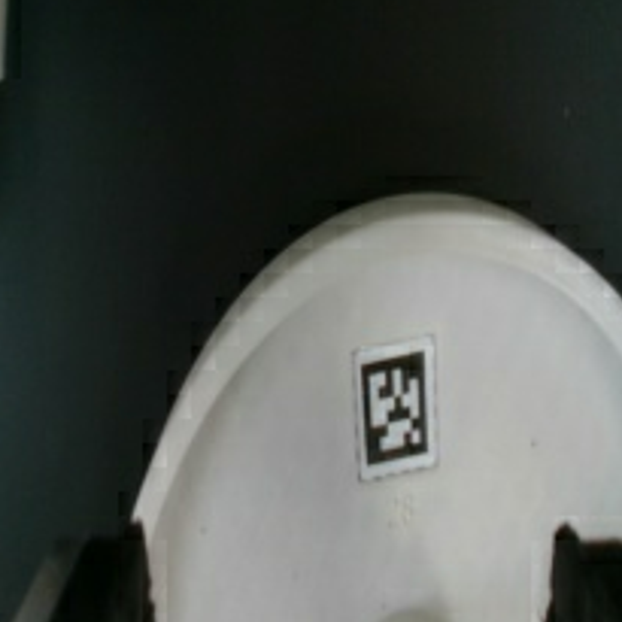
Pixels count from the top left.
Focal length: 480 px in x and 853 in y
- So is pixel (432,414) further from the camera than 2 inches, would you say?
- yep
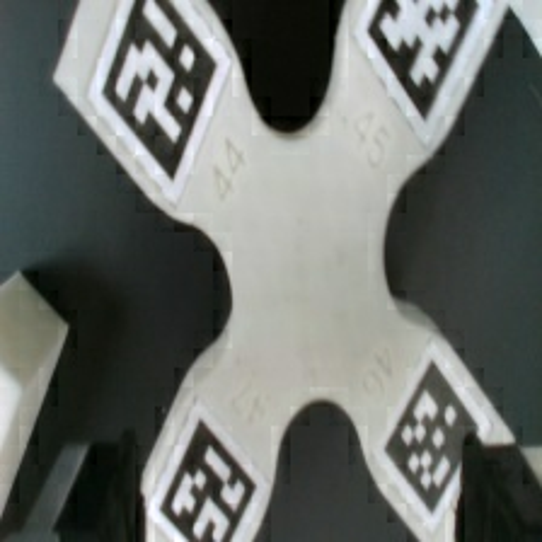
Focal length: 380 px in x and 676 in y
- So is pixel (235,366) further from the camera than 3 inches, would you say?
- yep
